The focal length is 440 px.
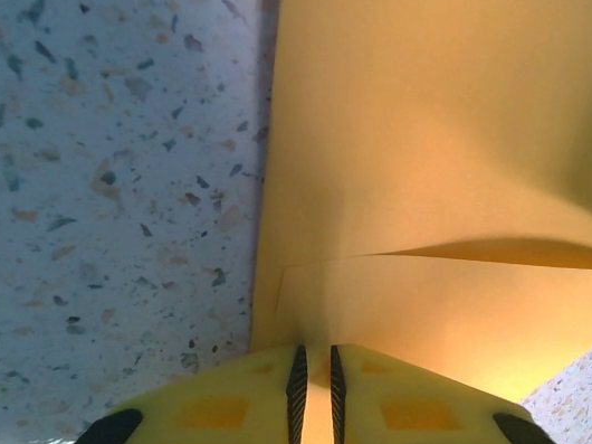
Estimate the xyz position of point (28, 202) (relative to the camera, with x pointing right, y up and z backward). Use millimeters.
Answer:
(-38, 3, -63)

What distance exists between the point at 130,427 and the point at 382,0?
0.242 ft

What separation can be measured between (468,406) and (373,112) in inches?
1.94

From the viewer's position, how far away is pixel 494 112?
85 mm

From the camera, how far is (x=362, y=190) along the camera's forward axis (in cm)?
8.1

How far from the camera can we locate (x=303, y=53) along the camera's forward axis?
0.068m

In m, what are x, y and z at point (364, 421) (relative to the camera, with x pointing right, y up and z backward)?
(0.010, -0.028, -0.061)

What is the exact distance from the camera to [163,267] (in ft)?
0.245

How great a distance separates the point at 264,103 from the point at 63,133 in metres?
0.030

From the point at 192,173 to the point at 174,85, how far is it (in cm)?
1.4

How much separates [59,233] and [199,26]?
3.7 cm

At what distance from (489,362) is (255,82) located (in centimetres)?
9.9

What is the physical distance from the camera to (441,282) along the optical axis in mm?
98

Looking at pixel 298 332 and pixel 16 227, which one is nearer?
pixel 16 227

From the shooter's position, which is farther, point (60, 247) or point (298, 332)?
point (298, 332)

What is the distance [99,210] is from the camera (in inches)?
2.64

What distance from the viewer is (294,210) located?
0.256ft

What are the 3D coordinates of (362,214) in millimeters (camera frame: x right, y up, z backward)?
(13, 2, -83)

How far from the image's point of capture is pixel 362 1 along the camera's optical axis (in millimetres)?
67

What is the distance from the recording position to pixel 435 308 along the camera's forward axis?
10.0cm
